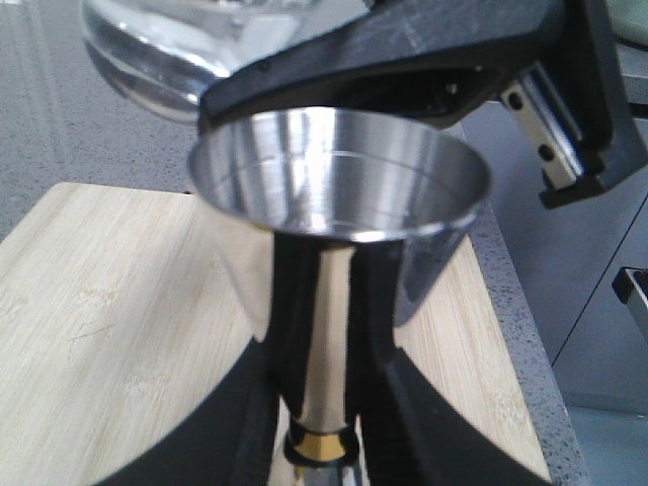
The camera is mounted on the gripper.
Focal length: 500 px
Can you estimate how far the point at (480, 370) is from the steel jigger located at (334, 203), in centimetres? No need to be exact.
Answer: about 17 cm
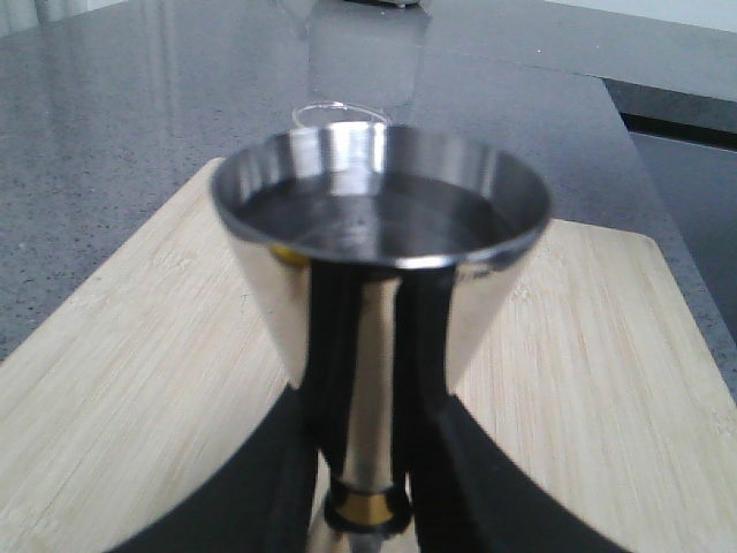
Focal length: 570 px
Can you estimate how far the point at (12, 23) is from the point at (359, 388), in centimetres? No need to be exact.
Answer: about 68 cm
